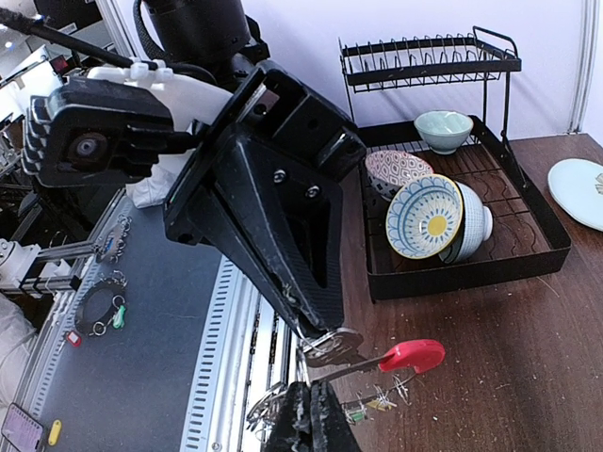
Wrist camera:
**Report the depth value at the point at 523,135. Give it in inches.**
25.4

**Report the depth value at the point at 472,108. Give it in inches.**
24.4

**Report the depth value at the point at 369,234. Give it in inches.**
19.6

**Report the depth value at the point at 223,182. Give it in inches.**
5.0

